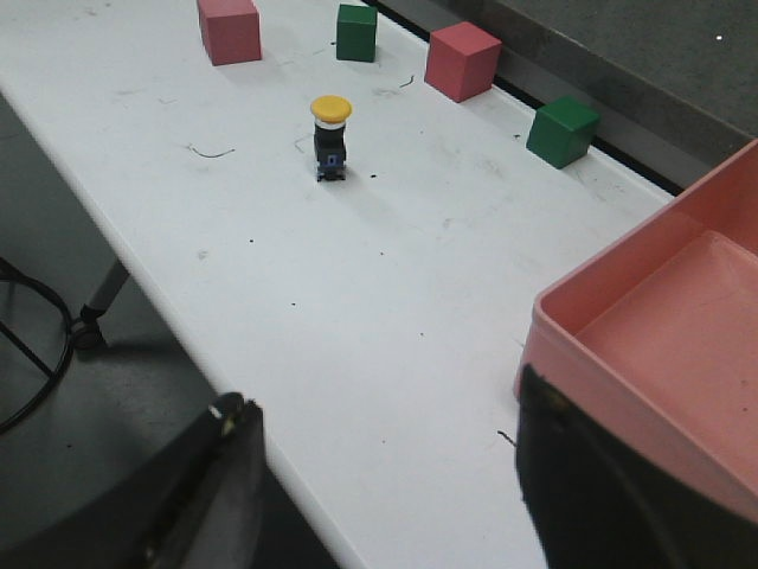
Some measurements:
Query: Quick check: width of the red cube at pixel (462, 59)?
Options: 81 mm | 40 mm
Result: 81 mm
